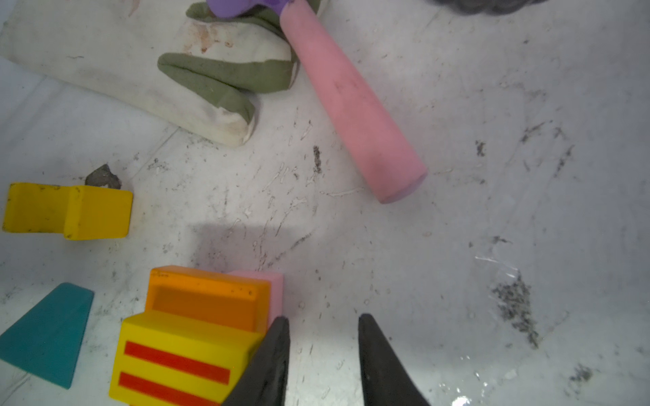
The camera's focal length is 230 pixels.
**Question:** Which of the orange block at (222, 299) or the yellow block at (84, 212) could be slid left, as the camera sees it, without getting any closer to the other?
(a) the orange block
(b) the yellow block
**Answer:** (b)

**Question:** Printed on a clear overhead transparency and flipped over, which side of the yellow block at (84, 212) would the orange block at (222, 299) show up on, right or left?
(a) left
(b) right
**Answer:** (a)

